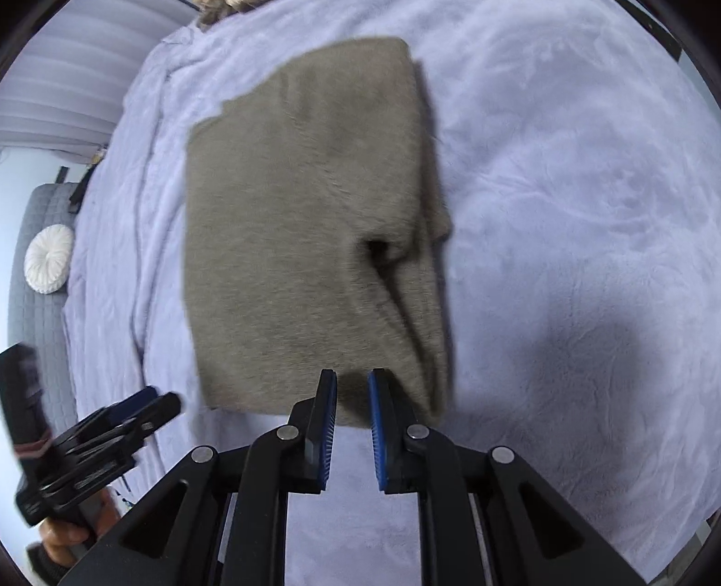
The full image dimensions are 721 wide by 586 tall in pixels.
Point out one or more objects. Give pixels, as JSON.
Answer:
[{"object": "round white cushion", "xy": [47, 258]}]

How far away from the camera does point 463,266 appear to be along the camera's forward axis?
0.14 meters

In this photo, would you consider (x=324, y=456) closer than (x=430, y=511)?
No

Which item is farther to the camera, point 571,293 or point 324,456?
point 571,293

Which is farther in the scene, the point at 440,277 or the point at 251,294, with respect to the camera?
the point at 251,294

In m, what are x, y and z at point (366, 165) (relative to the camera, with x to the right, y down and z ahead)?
(0.004, -0.073, 0.149)

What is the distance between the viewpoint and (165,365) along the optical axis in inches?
11.61

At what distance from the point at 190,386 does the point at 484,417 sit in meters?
0.29

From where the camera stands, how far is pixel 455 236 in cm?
14.1

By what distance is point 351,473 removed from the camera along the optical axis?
150mm

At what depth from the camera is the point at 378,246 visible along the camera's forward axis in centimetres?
14.4

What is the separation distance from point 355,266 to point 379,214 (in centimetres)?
3.0

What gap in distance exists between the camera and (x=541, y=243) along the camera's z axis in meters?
0.11

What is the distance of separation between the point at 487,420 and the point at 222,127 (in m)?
0.32

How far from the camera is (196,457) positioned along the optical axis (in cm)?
6.0

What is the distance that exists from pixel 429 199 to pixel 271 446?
0.14 metres

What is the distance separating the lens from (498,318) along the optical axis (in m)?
0.12

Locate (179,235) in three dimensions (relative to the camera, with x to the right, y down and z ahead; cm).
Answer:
(-23.0, -7.6, 30.0)
